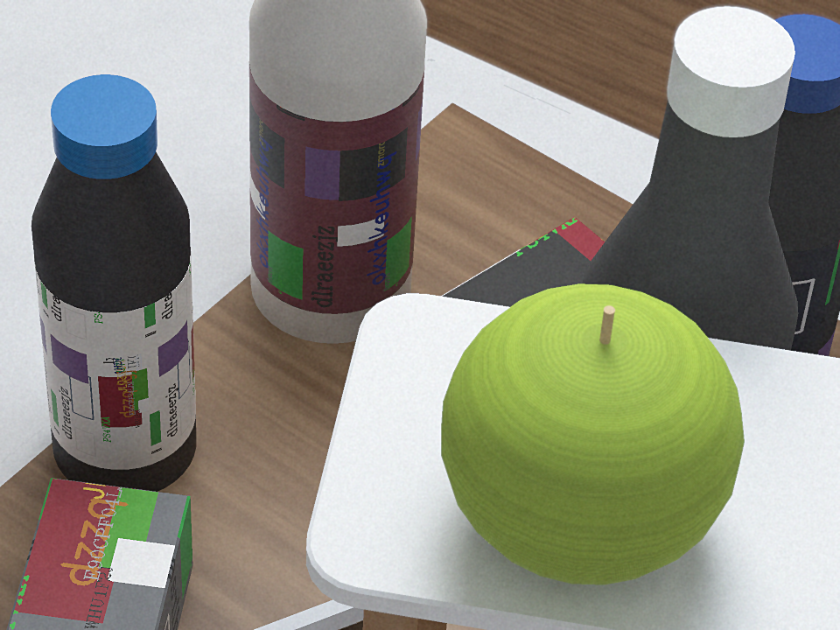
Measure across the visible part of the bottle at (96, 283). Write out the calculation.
Actual size ≈ 4.6 cm
Opposite edges: (36, 286), (191, 280)
Apparent size = √((191 − 36)² + (286 − 280)²) = 155 px
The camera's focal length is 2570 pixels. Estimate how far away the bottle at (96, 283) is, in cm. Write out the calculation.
Depth = focal length × actual size / apparent size = 2570 × 4.6 / 155 = 76.3 cm
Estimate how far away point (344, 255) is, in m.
0.846
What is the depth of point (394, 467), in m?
0.635
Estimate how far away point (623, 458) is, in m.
0.569
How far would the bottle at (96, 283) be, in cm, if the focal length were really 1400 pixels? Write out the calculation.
Depth = focal length × actual size / apparent size = 1400 × 4.6 / 155 = 41.5 cm
